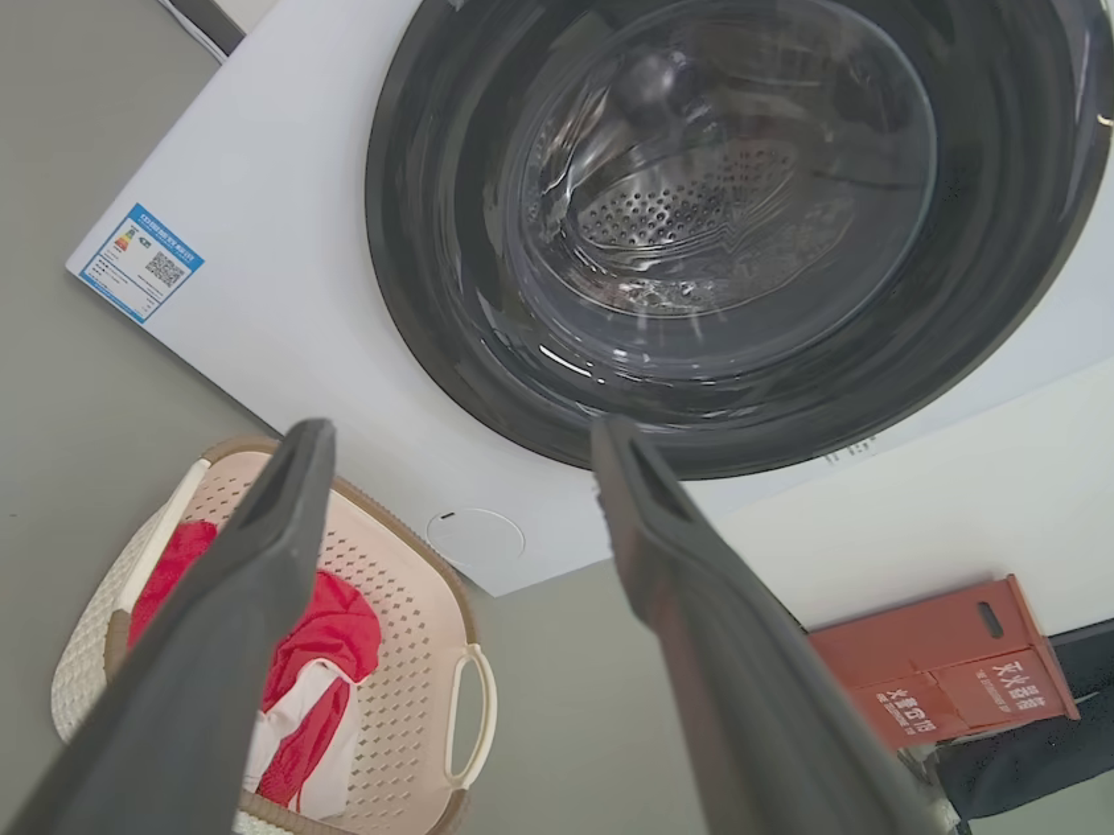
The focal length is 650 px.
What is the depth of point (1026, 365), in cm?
50.6
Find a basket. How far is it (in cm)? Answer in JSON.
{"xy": [406, 799], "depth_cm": 48.8}
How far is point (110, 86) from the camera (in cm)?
75.8
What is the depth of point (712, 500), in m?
0.623
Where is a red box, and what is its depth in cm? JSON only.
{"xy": [946, 667], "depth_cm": 126.1}
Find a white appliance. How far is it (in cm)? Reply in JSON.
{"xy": [225, 251], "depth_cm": 53.5}
